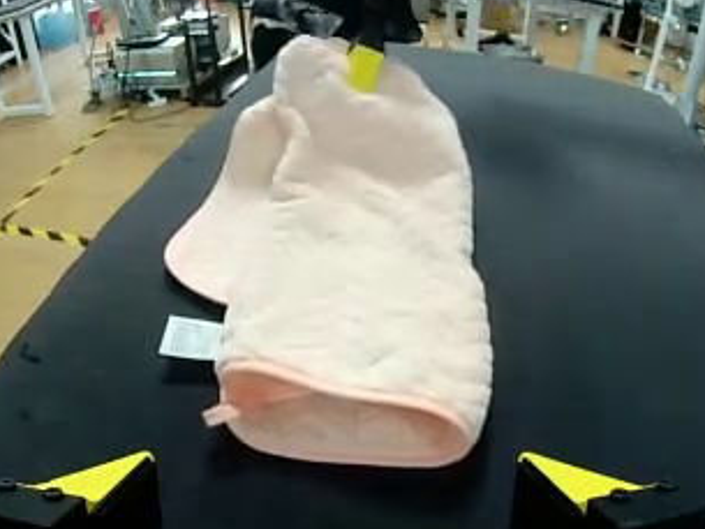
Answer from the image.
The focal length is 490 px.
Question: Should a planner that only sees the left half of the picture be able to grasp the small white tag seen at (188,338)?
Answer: yes

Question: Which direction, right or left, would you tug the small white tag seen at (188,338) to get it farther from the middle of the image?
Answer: left

